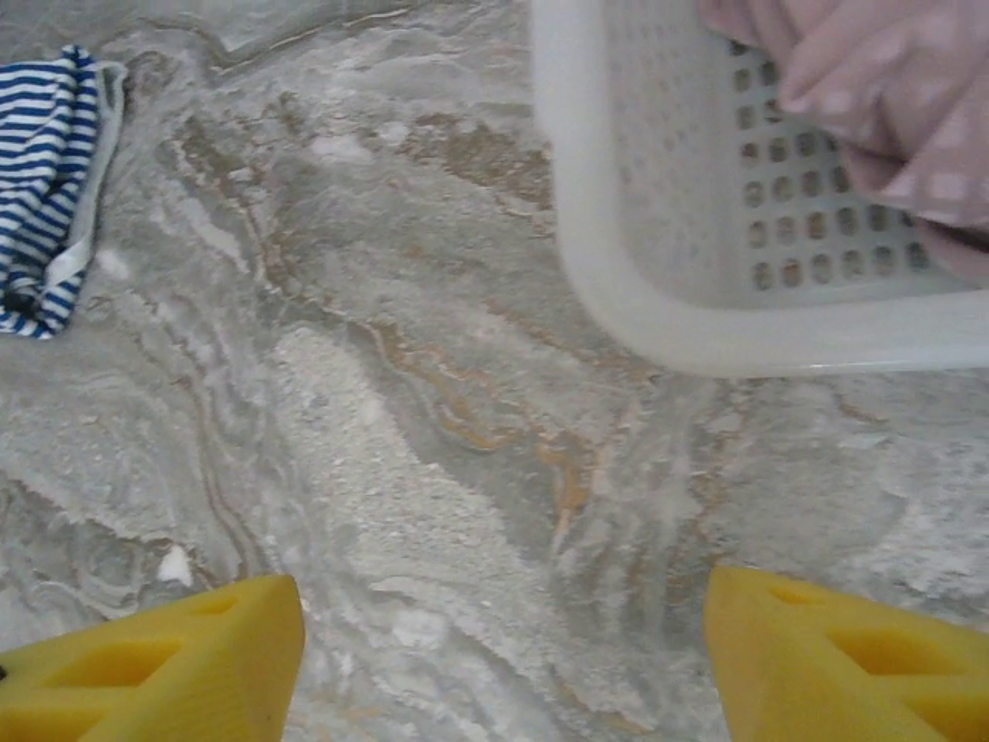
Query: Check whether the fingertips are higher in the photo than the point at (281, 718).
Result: Yes.
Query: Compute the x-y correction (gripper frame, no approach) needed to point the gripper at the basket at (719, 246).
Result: Jog 8.2 centimetres to the right and 1.9 centimetres up.
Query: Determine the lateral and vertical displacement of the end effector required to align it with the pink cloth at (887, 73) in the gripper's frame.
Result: To line the gripper up with the pink cloth at (887, 73) in its own frame, it should move 10.6 centimetres to the right and 7.6 centimetres up.
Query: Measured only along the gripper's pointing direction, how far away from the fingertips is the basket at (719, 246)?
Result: About 15.1 centimetres.
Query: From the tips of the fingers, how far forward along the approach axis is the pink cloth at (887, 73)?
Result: 11.2 centimetres in the pointing direction.
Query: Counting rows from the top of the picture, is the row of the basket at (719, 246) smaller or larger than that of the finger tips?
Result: The row number is smaller for the basket at (719, 246).
